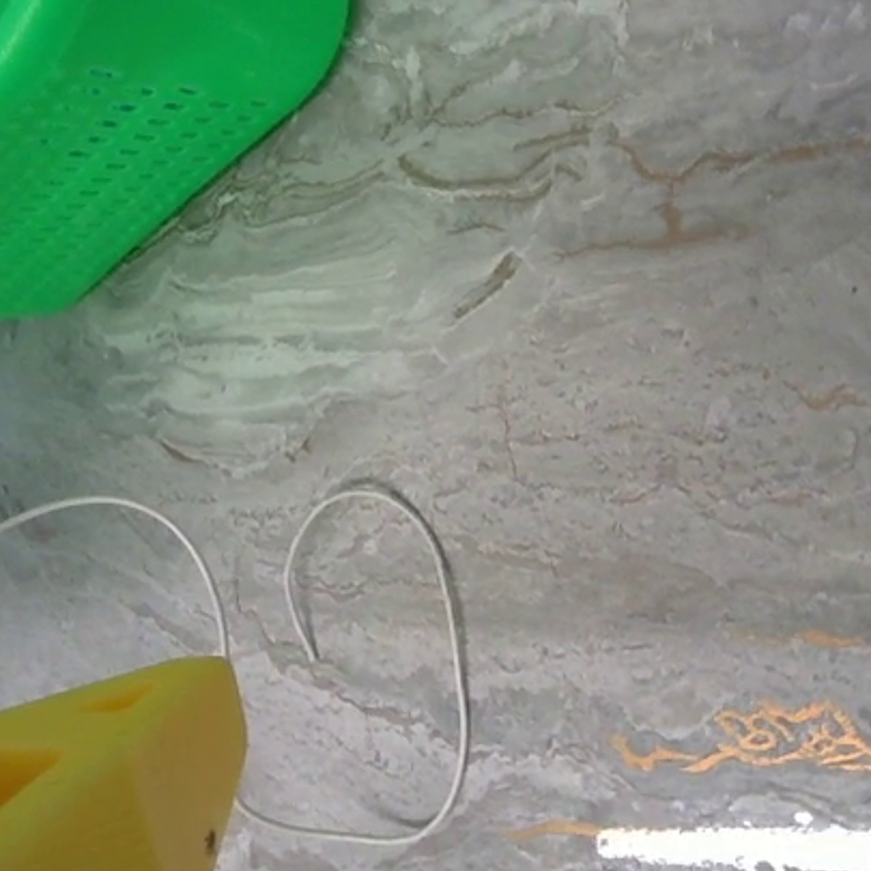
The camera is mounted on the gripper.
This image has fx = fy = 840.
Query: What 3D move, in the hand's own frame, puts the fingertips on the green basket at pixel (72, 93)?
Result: 10.9 cm to the left, 4.9 cm up and 12.9 cm forward.
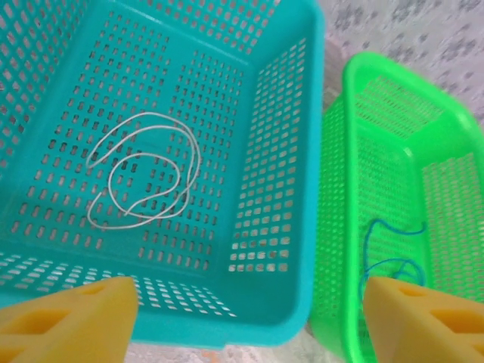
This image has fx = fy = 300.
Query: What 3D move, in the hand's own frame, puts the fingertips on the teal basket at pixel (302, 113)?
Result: 5.0 cm to the right, 1.0 cm up and 21.0 cm forward.
